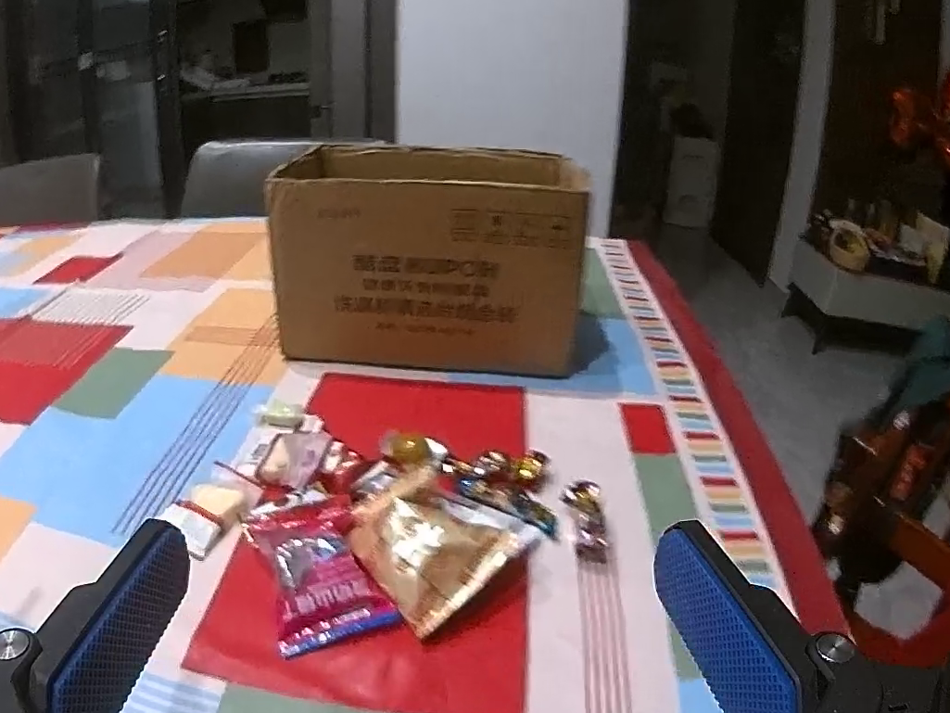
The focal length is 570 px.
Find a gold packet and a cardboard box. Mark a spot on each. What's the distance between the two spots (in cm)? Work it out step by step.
Gold packet: at (431, 562), depth ≈ 25.6 cm
Cardboard box: at (411, 256), depth ≈ 40.3 cm
Offset across the image ≈ 16.7 cm
Depth offset = 40.3 - 25.6 = 14.7 cm
Distance = √(offset across the image² + depth offset²) = √(16.7² + 14.7²) = 22.2 cm
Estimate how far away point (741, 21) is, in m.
2.594
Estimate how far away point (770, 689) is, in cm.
5.9
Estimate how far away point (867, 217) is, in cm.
192.4
